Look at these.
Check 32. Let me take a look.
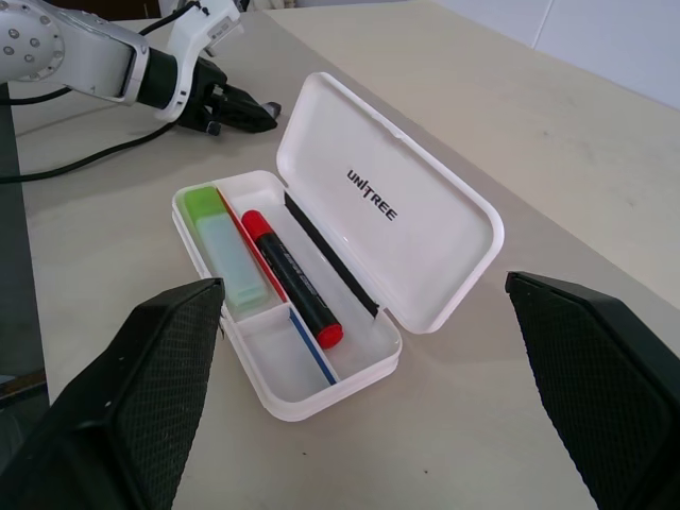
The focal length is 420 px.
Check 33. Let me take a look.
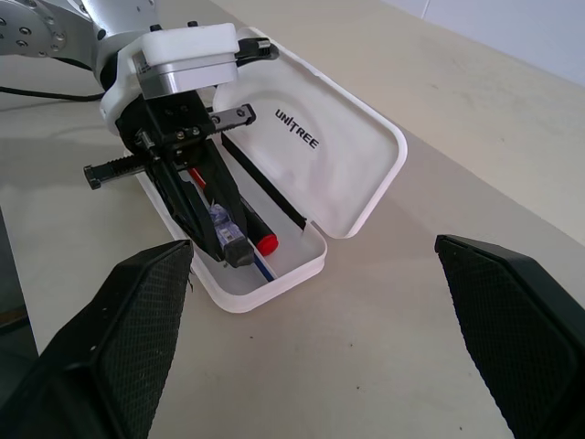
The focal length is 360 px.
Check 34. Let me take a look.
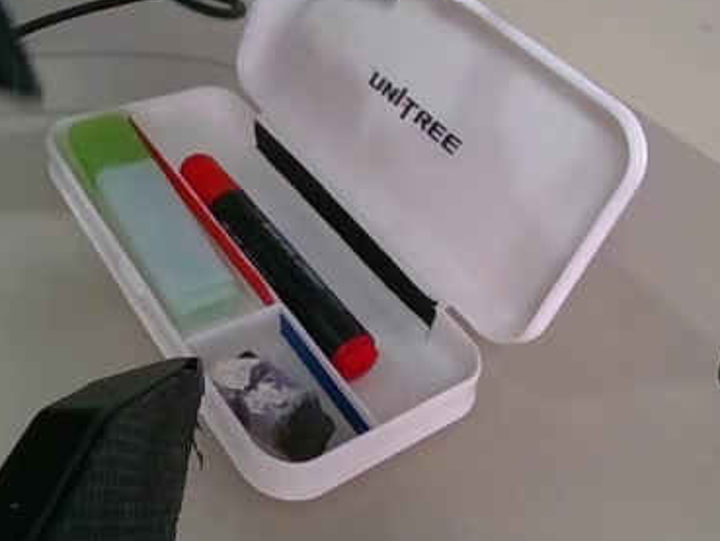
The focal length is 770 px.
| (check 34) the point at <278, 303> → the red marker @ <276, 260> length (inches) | 0.9 |
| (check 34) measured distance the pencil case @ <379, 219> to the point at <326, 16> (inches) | 3.3 |
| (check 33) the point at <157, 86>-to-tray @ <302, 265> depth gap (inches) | 3.6 |
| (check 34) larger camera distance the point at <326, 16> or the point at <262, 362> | point at <326, 16> |
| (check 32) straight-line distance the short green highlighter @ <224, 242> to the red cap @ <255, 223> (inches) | 1.1 |
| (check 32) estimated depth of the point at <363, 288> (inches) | 10.8 |
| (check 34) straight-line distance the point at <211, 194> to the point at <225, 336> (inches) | 3.0 |
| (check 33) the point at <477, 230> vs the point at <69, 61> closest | point at <69, 61> |
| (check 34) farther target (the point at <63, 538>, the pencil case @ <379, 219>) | pencil case @ <379, 219> |
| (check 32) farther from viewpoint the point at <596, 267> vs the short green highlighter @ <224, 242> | point at <596, 267> |
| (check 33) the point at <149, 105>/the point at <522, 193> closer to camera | point at <149, 105> |
